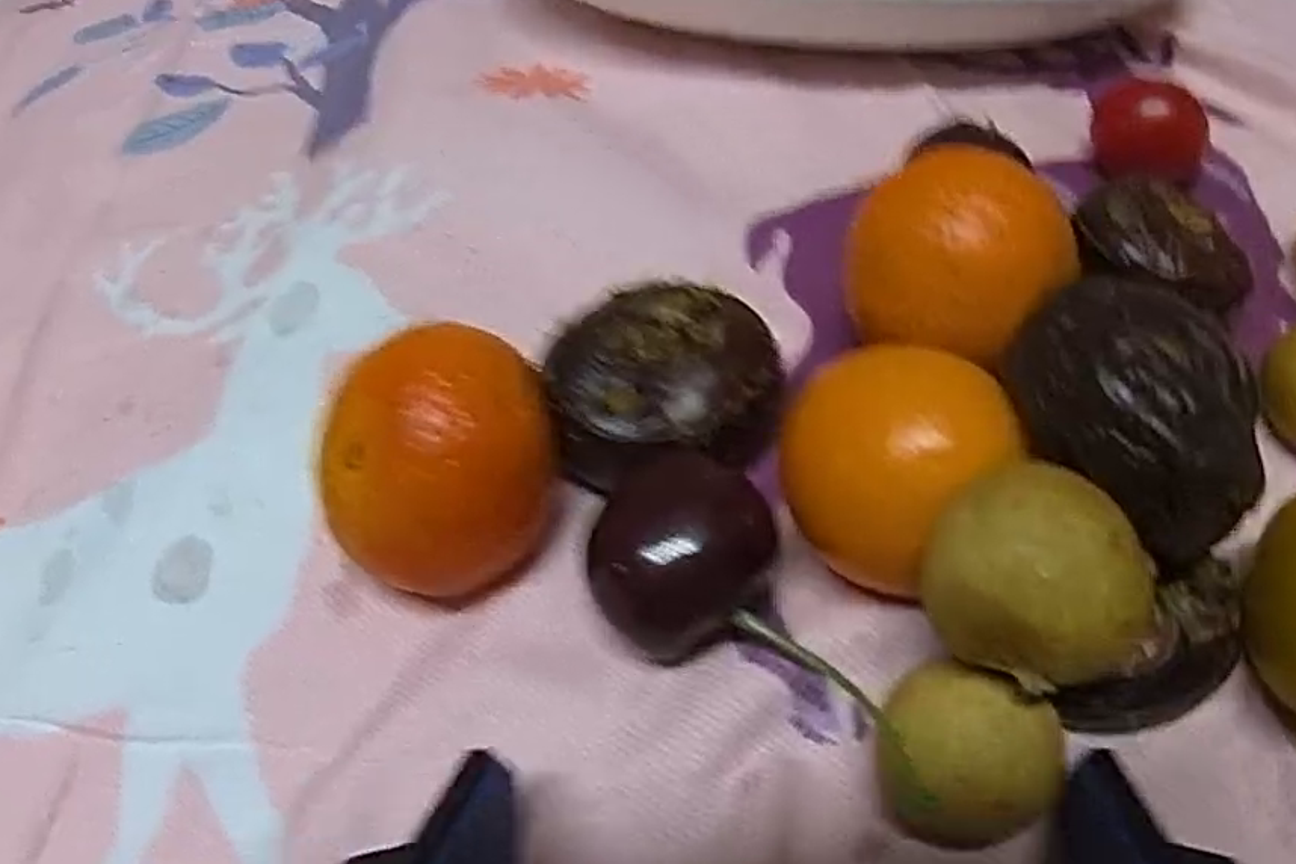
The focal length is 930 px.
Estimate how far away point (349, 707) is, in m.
0.14
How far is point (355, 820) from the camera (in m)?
0.12
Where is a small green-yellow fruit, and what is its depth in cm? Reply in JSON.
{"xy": [970, 751], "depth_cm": 11.2}
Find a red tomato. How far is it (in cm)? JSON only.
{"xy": [1151, 132], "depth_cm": 20.1}
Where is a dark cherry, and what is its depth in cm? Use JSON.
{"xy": [683, 555], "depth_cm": 13.0}
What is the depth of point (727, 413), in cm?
14.9
